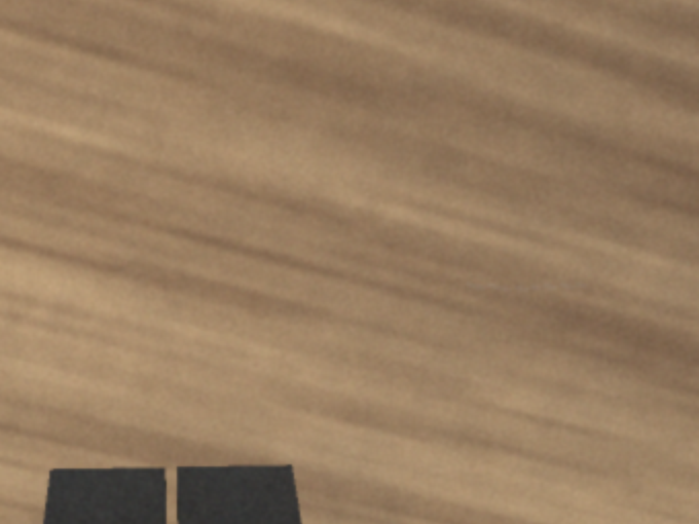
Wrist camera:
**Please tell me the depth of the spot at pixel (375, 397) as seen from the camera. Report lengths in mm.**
139 mm

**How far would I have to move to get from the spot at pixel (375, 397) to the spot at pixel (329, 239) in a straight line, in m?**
0.024 m

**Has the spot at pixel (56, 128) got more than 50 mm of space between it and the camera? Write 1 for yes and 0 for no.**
1

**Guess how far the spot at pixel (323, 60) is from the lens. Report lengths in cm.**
11.4 cm

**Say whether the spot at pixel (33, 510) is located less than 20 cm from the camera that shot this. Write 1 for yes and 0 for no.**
1

